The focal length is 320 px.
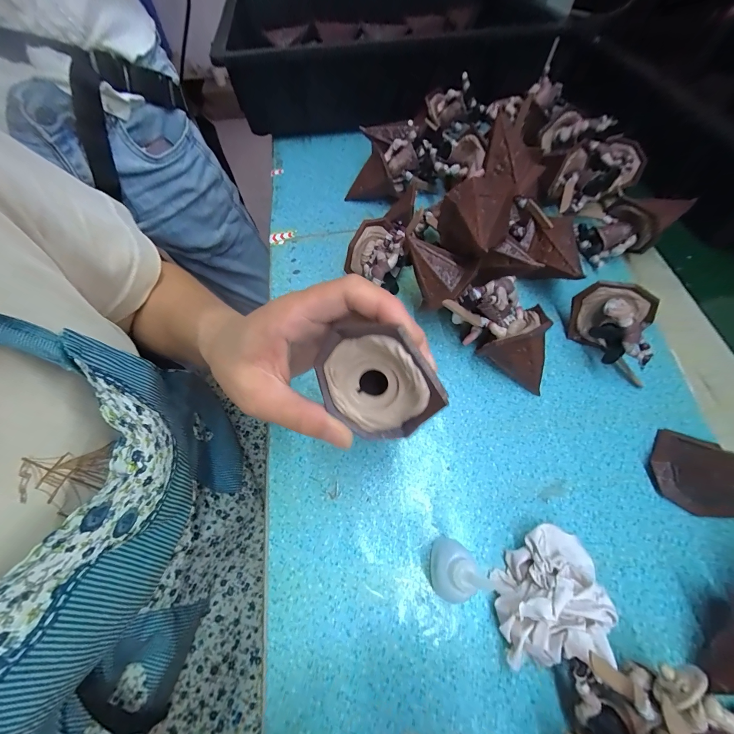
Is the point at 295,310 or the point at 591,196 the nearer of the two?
the point at 295,310

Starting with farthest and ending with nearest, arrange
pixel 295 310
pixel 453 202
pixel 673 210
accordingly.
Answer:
pixel 673 210
pixel 453 202
pixel 295 310

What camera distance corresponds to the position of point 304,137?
18.32 inches

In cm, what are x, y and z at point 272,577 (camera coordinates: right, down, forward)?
(-6.7, 14.9, 22.5)

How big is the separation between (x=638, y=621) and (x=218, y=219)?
64.1 cm

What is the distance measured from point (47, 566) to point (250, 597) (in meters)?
0.28

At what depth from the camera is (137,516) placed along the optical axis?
195mm

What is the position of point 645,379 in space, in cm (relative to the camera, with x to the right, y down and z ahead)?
(25.8, 1.1, 29.5)

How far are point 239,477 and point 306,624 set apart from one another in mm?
212

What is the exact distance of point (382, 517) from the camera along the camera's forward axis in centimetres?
24.2

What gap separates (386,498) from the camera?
0.813ft

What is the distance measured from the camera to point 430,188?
406 mm

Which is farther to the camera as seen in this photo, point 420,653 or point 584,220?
point 584,220

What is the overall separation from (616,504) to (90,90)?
0.59m

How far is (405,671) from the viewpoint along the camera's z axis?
202 millimetres

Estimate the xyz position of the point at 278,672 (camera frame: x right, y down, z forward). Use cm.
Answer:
(-5.7, 19.4, 20.2)

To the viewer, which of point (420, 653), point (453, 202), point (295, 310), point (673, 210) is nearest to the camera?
point (295, 310)

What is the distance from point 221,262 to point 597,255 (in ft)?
1.77

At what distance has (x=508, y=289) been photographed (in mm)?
268

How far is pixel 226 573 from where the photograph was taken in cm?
36.1

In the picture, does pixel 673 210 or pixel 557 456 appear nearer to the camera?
pixel 557 456

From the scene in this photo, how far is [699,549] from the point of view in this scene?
23.3 centimetres

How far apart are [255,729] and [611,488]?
0.41 metres
